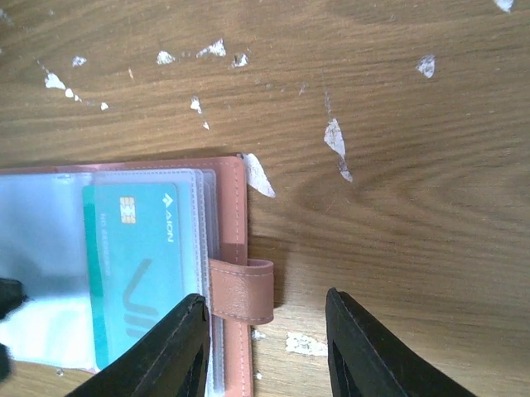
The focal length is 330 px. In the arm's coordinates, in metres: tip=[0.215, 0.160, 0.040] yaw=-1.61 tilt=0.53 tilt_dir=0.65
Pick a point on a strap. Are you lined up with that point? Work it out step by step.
Strap: pixel (242, 289)
Spot straight below the gripper: (296, 280)
Gap right in the picture ≈ -0.016 m
Gap up in the picture ≈ -0.001 m
Picture right, in the arm's axes = (cos(yaw), sin(yaw)) = (cos(-1.61), sin(-1.61)) = (-0.039, -0.999)
Picture up, in the arm's axes = (-sin(yaw), cos(yaw)) = (0.999, -0.039)
Move = gap right · picture right + gap up · picture up = -0.016 · (-0.039, -0.999) + (-0.001) · (0.999, -0.039) = (0.000, 0.016) m
New position = tip + move = (0.215, 0.160) + (0.000, 0.016) = (0.215, 0.176) m
Length of the move = √(0.000² + 0.016²) = 0.016 m
Lined up (within 0.02 m)? 0.016 < 0.02, so yes
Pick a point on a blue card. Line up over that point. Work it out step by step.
Blue card: pixel (131, 219)
Spot straight below the gripper: (296, 280)
Gap right in the picture ≈ -0.065 m
Gap up in the picture ≈ 0.023 m
Picture right, in the arm's axes = (cos(yaw), sin(yaw)) = (cos(-1.61), sin(-1.61)) = (-0.039, -0.999)
Picture up, in the arm's axes = (-sin(yaw), cos(yaw)) = (0.999, -0.039)
Move = gap right · picture right + gap up · picture up = -0.065 · (-0.039, -0.999) + 0.023 · (0.999, -0.039) = (0.026, 0.064) m
New position = tip + move = (0.215, 0.160) + (0.026, 0.064) = (0.241, 0.224) m
Length of the move = √(0.026² + 0.064²) = 0.069 m
Lined up before moving (within 0.02 m)? 0.069 ≥ 0.02, so no
